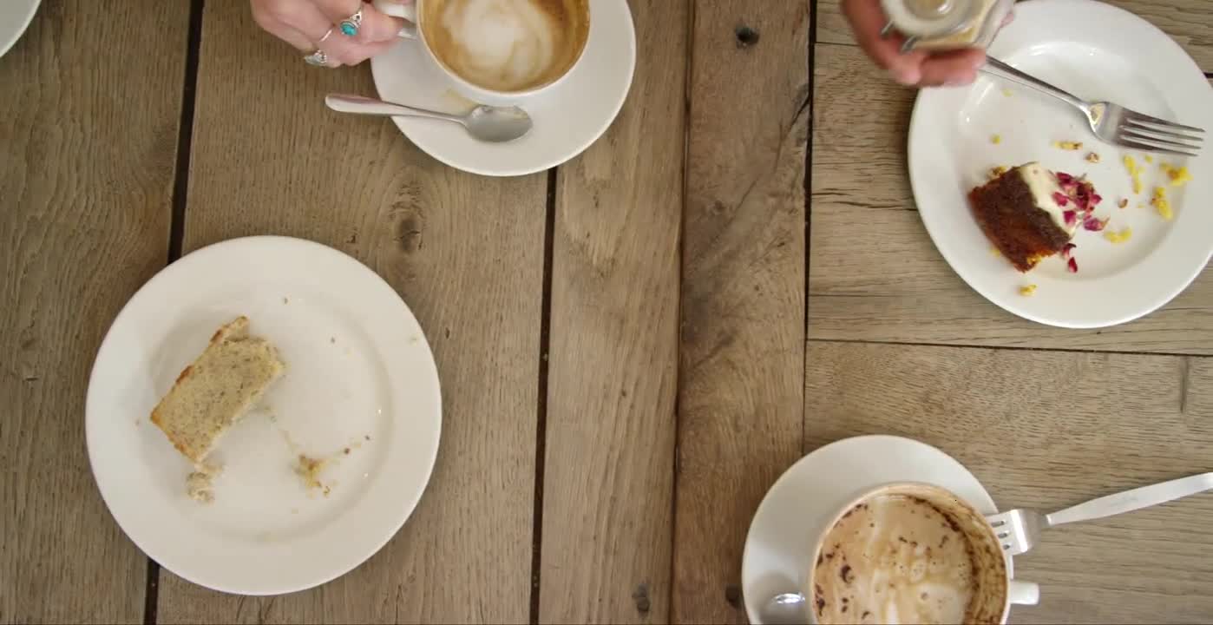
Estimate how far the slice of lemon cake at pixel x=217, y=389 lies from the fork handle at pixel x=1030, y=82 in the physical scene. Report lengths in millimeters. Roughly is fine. The fork handle at pixel x=1030, y=82 and the slice of lemon cake at pixel x=217, y=389 are 525 millimeters apart.
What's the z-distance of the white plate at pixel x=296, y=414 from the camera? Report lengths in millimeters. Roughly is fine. In this image, the depth of the white plate at pixel x=296, y=414 is roughly 751 millimeters.
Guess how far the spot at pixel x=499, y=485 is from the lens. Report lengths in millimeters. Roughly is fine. The z-distance from the camera to the spot at pixel x=499, y=485 is 772 millimeters.
